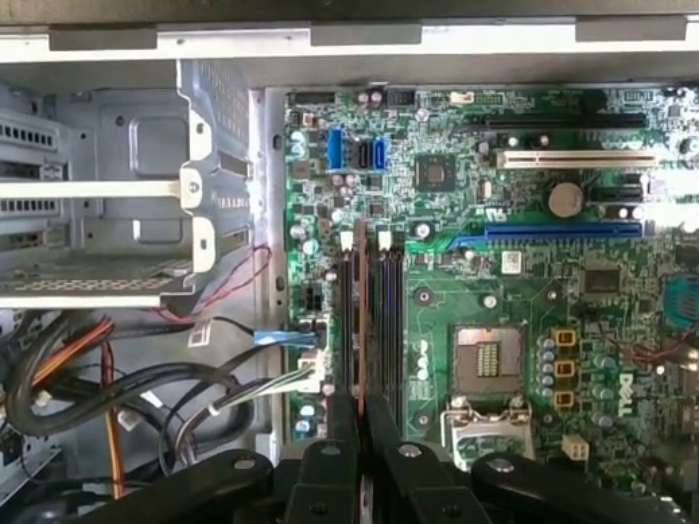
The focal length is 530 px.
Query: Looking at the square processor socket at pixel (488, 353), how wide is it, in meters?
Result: ~0.040 meters
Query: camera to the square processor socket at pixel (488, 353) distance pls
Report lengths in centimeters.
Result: ~31.7 centimeters
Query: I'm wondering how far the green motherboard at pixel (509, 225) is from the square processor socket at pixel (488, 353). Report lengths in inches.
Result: ~3.0 inches
